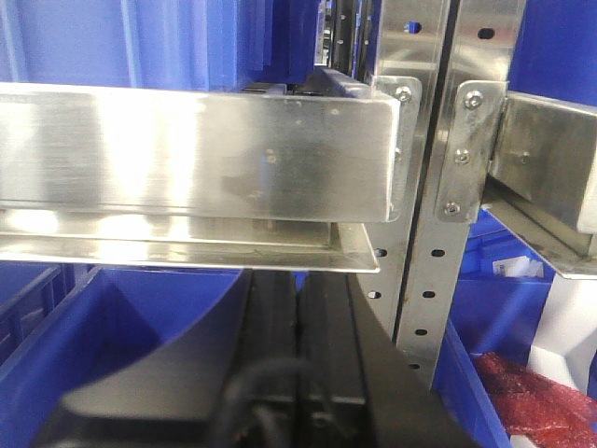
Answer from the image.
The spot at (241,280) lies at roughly 0.107 m from the camera.
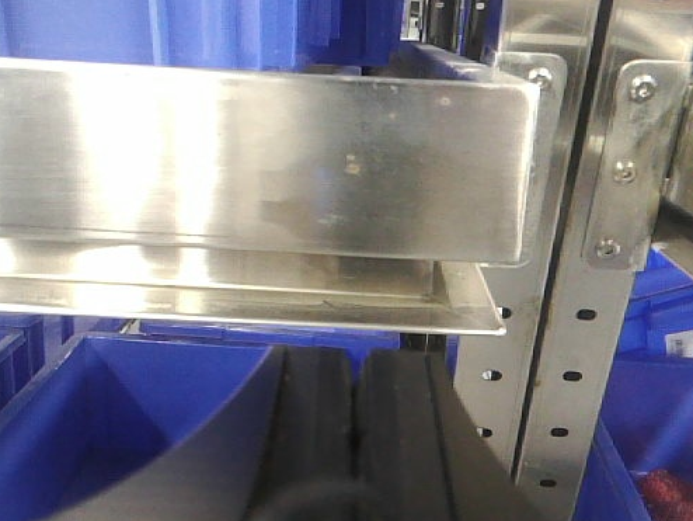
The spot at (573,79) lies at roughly 0.369 m from the camera.
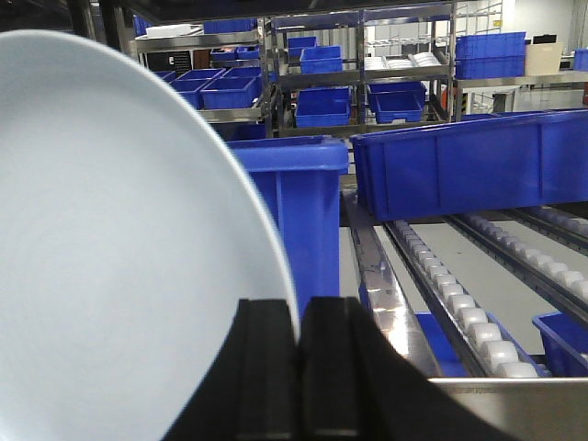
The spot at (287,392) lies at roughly 0.079 m from the camera.
